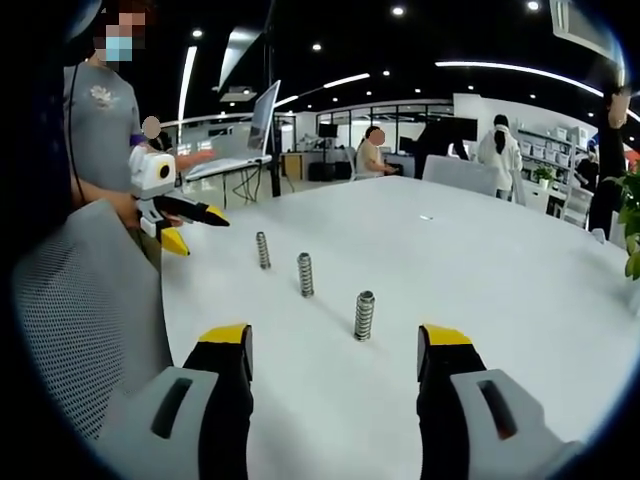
depth at point column 422, row 95: 168.0 in.
farther from lens, point column 504, row 265 or point column 172, row 261: Point column 172, row 261.
straight-line distance point column 504, row 265 to point column 281, row 231: 18.3 in.
